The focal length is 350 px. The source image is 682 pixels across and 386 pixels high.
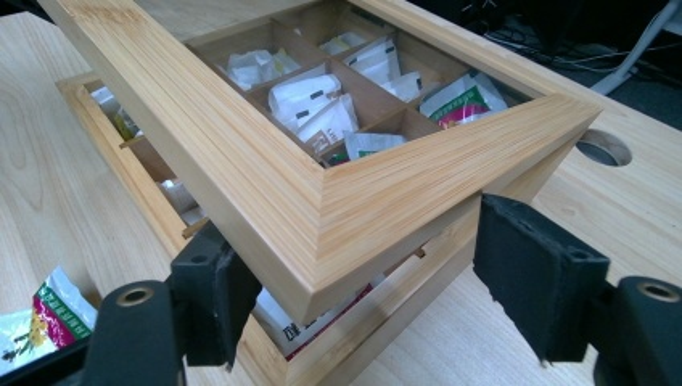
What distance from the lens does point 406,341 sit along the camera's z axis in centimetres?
19.6

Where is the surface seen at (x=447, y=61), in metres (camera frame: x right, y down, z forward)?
(0.078, -0.095, 0.252)

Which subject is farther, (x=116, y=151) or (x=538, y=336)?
(x=116, y=151)

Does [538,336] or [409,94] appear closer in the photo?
[538,336]

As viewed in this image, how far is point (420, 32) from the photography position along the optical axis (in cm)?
26.7

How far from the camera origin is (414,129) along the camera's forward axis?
8.24 inches

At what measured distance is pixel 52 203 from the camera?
24.2cm

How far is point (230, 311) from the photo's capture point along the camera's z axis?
72 mm

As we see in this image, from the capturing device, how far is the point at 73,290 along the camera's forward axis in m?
0.187

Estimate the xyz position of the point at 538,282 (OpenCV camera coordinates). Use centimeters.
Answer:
(4.1, 1.8, 7.2)

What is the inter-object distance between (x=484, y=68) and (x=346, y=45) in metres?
0.120

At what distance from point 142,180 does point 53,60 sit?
0.990 ft

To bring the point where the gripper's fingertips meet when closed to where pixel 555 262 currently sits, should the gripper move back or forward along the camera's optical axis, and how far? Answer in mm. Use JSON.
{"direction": "back", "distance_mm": 45}

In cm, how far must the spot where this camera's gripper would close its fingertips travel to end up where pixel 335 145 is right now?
7.6

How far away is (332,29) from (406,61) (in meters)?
0.082

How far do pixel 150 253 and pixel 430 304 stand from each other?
17.8cm

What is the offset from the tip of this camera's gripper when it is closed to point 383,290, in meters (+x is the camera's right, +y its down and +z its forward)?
(0.009, 0.033, 0.028)

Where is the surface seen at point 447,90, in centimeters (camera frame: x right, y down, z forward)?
(6.9, -6.6, 22.5)

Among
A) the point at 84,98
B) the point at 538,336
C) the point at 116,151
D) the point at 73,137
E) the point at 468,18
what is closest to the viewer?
the point at 538,336

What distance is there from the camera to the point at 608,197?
274 mm

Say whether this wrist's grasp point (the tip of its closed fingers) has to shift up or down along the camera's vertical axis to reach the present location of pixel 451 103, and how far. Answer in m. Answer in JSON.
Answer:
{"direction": "up", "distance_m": 0.065}

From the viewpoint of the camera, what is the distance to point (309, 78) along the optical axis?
9.20 inches

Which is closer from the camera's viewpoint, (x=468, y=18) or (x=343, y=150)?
(x=343, y=150)

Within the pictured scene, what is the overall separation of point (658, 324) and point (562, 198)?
251 mm

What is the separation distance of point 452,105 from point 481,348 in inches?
5.84

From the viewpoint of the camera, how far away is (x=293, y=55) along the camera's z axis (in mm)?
268

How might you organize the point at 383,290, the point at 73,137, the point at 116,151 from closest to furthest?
the point at 383,290 → the point at 116,151 → the point at 73,137
